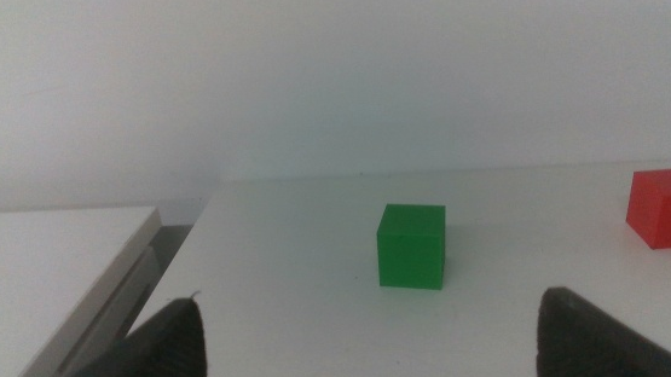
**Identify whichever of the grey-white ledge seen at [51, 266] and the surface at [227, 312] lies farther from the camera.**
The grey-white ledge seen at [51, 266]

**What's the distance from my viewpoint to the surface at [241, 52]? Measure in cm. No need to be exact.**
61 centimetres

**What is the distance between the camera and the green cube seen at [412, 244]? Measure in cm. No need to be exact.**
43 centimetres

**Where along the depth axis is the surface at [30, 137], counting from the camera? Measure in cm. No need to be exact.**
66 centimetres

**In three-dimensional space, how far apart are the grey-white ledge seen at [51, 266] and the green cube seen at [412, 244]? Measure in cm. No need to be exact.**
34 centimetres

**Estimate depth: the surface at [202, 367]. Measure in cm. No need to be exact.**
12 centimetres

